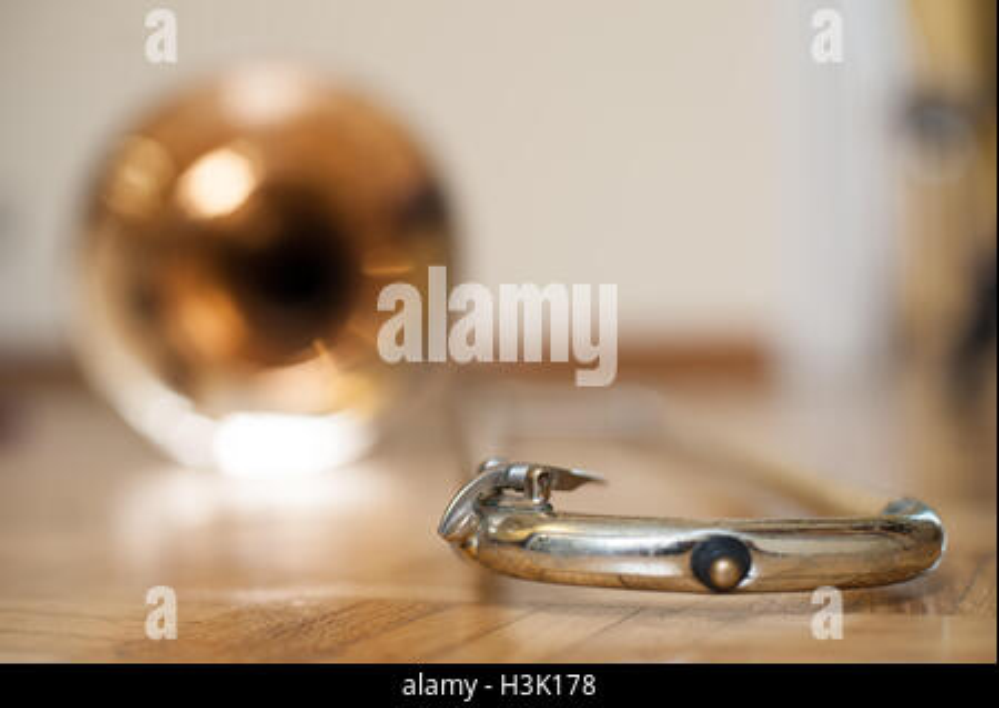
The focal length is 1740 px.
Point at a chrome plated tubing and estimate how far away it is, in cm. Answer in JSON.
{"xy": [680, 544], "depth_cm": 41.6}
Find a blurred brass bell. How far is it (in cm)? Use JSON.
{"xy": [256, 271], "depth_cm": 78.4}
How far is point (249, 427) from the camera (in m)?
0.755
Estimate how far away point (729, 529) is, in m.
0.418
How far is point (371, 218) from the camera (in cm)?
78.4
